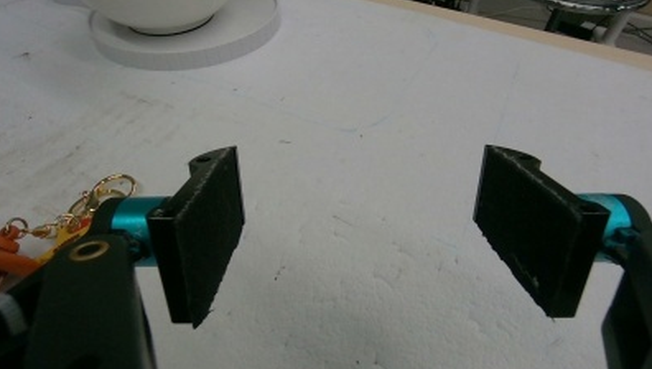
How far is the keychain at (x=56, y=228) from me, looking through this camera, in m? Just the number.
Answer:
0.185
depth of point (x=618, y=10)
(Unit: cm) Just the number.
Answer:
77.3
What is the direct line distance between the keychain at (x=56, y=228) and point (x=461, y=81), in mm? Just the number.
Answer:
282
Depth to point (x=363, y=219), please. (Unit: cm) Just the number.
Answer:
19.1
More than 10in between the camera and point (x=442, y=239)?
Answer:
Nope.
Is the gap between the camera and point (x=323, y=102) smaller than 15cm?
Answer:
Nope.
